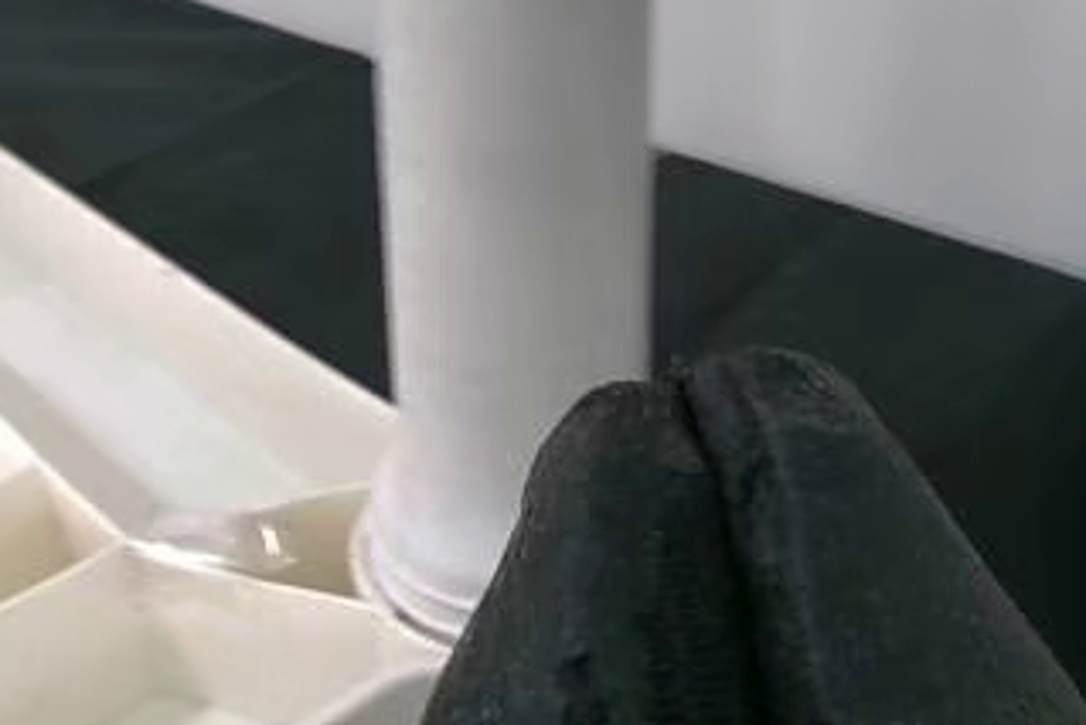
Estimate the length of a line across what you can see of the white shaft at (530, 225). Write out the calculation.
Real size ≈ 3.7 cm
Edges: (386, 221), (648, 229)
Size in the image = √((648 - 386)² + (229 - 221)²) = 262 px
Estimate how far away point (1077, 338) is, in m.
0.357
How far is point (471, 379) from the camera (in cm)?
19.9
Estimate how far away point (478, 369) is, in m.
0.198
